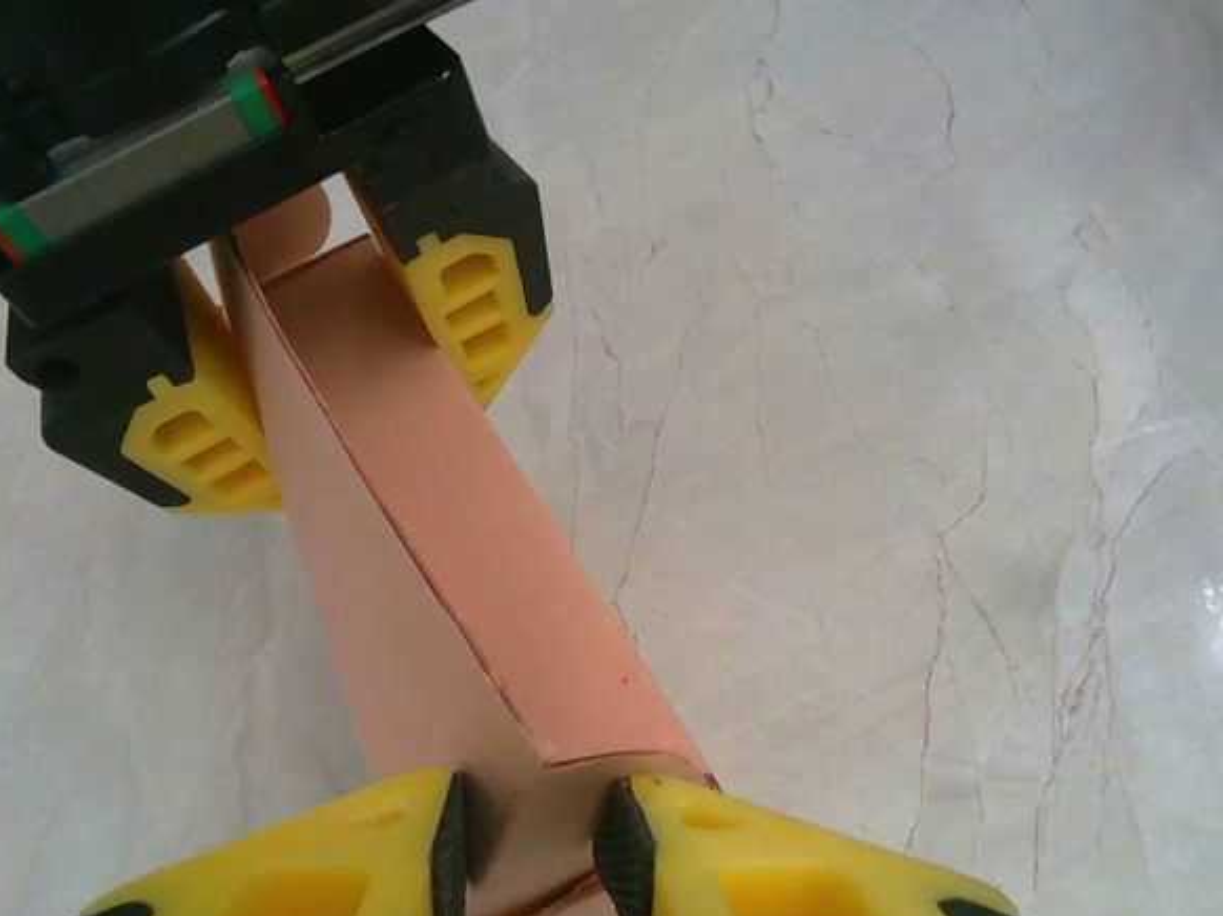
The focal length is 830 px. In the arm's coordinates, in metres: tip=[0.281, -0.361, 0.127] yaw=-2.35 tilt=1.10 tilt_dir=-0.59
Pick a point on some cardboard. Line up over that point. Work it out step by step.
Cardboard: pixel (488, 662)
Where the gripper would land: (548, 821)
Offset right in the picture ≈ -0.008 m
Offset up in the picture ≈ 0.019 m
Picture right, in the arm's axes = (cos(yaw), sin(yaw)) = (cos(-2.35), sin(-2.35)) = (-0.703, -0.711)
Picture up, in the arm's axes = (-sin(yaw), cos(yaw)) = (0.711, -0.703)
Move = offset right · picture right + offset up · picture up = -0.008 · (-0.703, -0.711) + 0.019 · (0.711, -0.703) = (0.019, -0.008) m
Target = tip + move = (0.281, -0.361) + (0.019, -0.008) = (0.300, -0.369) m
Length of the move = √(0.019² + (-0.008)²) = 0.021 m
Lined up already (within 0.02 m)? 0.021 ≥ 0.02, so no
